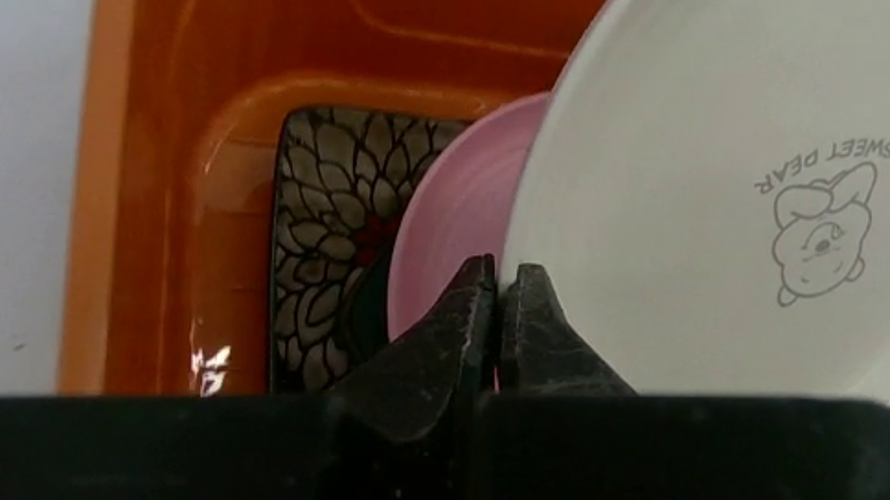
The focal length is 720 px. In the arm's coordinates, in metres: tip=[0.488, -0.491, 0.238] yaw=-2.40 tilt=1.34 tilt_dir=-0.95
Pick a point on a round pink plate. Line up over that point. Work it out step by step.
Round pink plate: pixel (456, 217)
Spot straight below the gripper: (508, 279)
Offset right in the picture ≈ 0.028 m (measured parallel to the ground, though from here the point appears left of the landing spot)
Offset up in the picture ≈ 0.064 m
Picture right, in the arm's axes = (cos(yaw), sin(yaw)) = (cos(-2.40), sin(-2.40)) = (-0.737, -0.675)
Picture up, in the arm's axes = (-sin(yaw), cos(yaw)) = (0.675, -0.737)
Move = offset right × picture right + offset up × picture up = 0.028 × (-0.737, -0.675) + 0.064 × (0.675, -0.737) = (0.023, -0.066) m
Target = tip + move = (0.488, -0.491) + (0.023, -0.066) = (0.511, -0.557) m
Distance to move = √(0.023² + (-0.066)²) = 0.070 m
Lined up already (within 0.02 m)? 0.070 ≥ 0.02, so no
